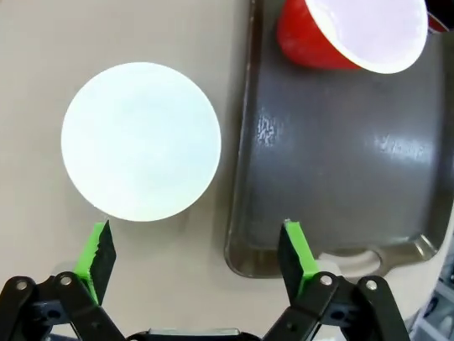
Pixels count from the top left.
- width check, the bowl at (140, 141) vs 60 millimetres: is it wider
(Y/N)
- Y
- What's the camera depth reading for the bowl at (140, 141) (mm)? Tell me briefly.
- Roughly 223 millimetres from the viewpoint.
- I'm wondering how far the tray at (339, 165) is from the bowl at (140, 141). [mm] Tell me briefly.
- Close to 191 millimetres.
